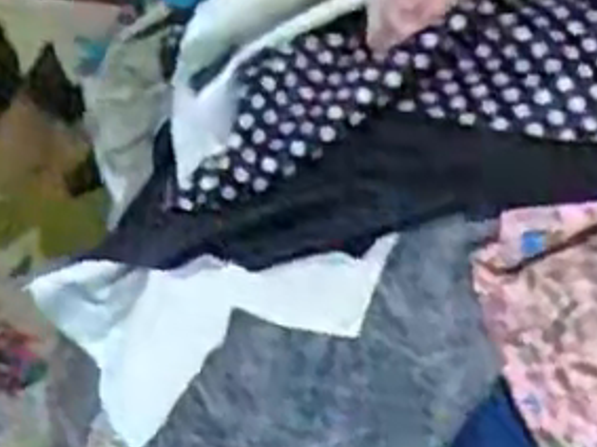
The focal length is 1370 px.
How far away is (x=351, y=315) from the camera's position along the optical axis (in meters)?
0.958

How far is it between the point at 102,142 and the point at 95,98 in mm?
44

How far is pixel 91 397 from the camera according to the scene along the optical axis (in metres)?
1.052

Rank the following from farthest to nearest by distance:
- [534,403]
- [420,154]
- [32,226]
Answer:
[32,226], [420,154], [534,403]

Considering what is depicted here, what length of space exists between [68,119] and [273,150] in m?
0.806

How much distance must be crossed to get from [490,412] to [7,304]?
1075mm

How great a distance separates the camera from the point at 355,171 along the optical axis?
0.993 metres

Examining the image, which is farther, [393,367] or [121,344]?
[121,344]

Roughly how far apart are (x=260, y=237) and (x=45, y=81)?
2.602 ft

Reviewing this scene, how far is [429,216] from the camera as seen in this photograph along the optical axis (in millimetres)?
968

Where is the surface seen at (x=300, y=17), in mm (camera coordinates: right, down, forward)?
(1, -154, 1034)

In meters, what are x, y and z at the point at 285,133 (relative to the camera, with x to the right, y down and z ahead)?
(-0.009, -0.066, 1.012)

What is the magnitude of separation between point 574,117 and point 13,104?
0.995 meters

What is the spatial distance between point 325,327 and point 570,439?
0.185 m

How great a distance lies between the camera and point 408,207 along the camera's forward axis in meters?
0.974

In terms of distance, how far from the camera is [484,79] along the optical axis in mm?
1010

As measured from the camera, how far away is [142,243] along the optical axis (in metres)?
1.068

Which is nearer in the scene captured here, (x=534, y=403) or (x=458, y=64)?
(x=534, y=403)

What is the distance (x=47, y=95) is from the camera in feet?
5.722

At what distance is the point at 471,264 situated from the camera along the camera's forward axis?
0.941 meters

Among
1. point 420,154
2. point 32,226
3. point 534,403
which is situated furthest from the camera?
point 32,226

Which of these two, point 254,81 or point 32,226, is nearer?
point 254,81

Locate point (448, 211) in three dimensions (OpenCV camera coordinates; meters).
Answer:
(0.105, -0.008, 0.970)
